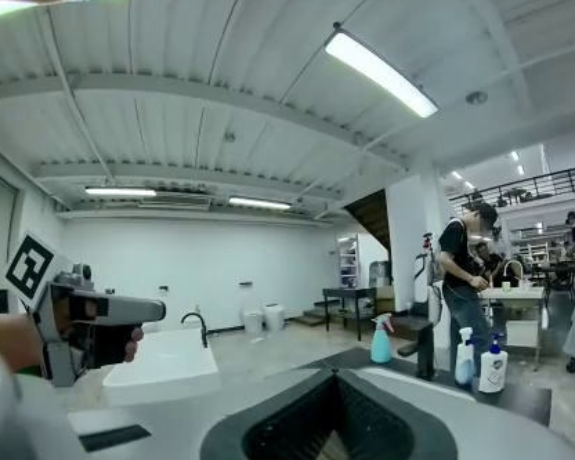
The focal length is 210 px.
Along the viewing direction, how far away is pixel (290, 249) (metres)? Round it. Roughly 5.44 metres from the viewpoint.
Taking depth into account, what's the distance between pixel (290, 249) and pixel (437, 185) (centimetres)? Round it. ~376 centimetres
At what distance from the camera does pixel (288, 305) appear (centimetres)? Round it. Approximately 504 centimetres.
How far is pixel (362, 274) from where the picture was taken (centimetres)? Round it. Roughly 525 centimetres.
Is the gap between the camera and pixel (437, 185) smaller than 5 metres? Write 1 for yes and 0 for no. 1
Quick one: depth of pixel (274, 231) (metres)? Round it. That's 5.37 metres.
